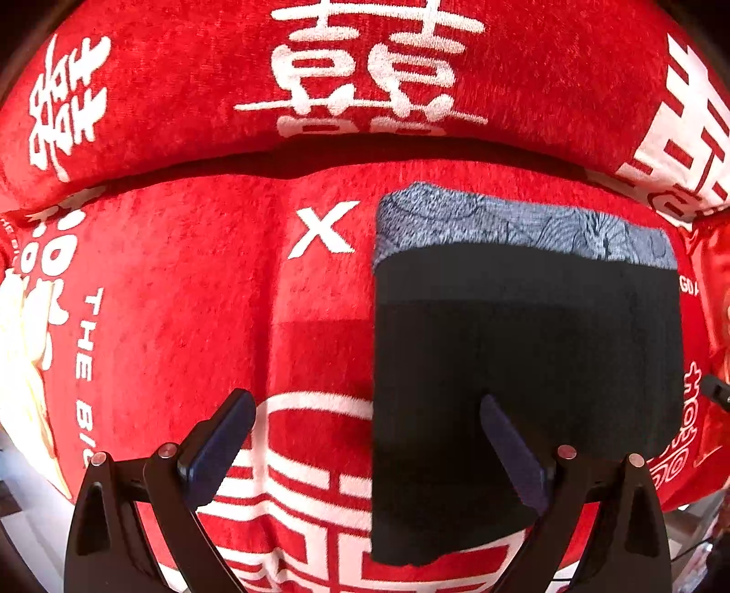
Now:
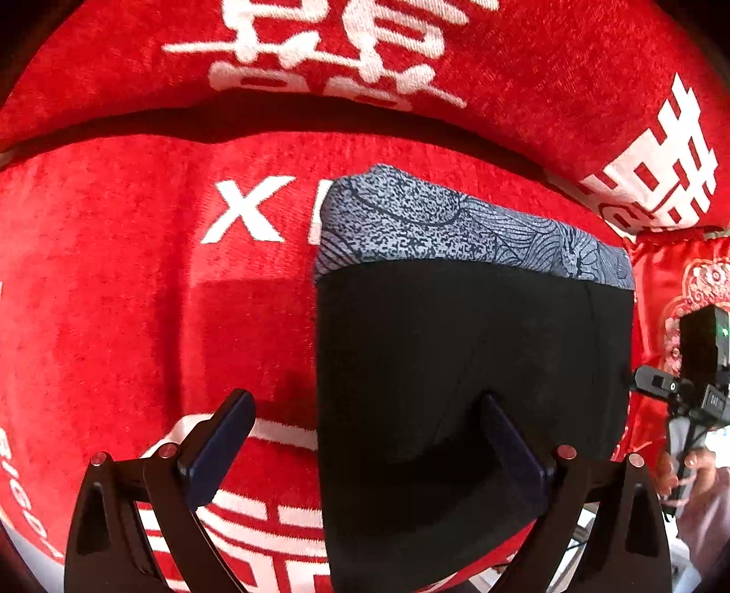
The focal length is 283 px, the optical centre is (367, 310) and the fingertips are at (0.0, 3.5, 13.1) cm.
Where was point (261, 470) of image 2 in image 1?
[329, 441]
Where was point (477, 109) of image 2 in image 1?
[499, 122]
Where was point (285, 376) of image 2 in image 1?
[355, 358]
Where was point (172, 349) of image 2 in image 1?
[262, 340]
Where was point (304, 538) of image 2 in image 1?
[359, 509]
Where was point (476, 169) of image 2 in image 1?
[515, 177]
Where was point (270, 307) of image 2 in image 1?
[344, 303]
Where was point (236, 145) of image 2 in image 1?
[309, 179]
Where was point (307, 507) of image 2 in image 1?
[366, 476]
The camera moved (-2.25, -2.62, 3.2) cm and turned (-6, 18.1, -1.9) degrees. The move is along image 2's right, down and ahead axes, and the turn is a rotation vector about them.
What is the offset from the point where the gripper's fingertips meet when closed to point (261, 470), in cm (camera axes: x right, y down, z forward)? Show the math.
Match in image 1: (329, 441)
Lens distortion: too large to triangulate
Depth by eye ~ 14.5 cm
Right of the camera ~ -6.5 cm
Down from the camera ~ 9.9 cm
From the fingertips = (right, down, depth) - fingertips = (-6.5, 9.9, 14.5) - (0.0, 3.5, 13.1) = (-6.5, 6.4, 1.4) cm
Between the fingers? no
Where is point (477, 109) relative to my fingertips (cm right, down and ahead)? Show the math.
Match in image 1: (499, 122)
Lens distortion: too large to triangulate
Depth by eye ~ 15.3 cm
Right of the camera ~ 7.9 cm
Down from the camera ~ -14.5 cm
From the fingertips = (right, down, depth) - fingertips = (7.9, -14.5, 15.3) - (0.0, 3.5, 13.1) = (7.9, -18.0, 2.2) cm
Between the fingers? no
